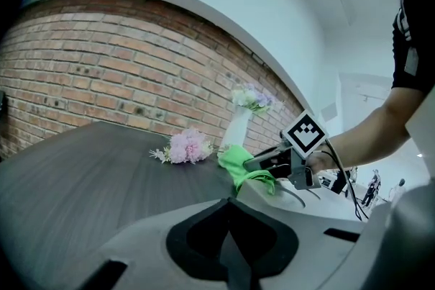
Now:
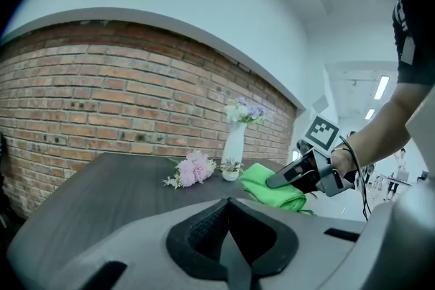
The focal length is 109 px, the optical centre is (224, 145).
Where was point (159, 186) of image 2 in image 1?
[145, 156]
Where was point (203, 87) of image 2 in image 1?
[213, 70]
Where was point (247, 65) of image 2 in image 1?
[262, 57]
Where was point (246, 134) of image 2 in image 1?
[250, 128]
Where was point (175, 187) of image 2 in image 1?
[162, 161]
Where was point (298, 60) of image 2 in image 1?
[313, 64]
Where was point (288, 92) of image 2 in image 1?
[299, 92]
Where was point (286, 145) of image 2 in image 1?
hidden
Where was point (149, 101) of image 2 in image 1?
[154, 75]
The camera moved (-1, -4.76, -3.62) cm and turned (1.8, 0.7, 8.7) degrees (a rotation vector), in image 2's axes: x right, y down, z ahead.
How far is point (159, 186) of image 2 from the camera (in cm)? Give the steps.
Same point in image 1: (145, 156)
Lens distortion: too large to triangulate
Depth ≈ 27.6 cm
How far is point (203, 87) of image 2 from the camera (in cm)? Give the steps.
Same point in image 1: (213, 70)
Lens distortion: too large to triangulate
Depth ≈ 58.1 cm
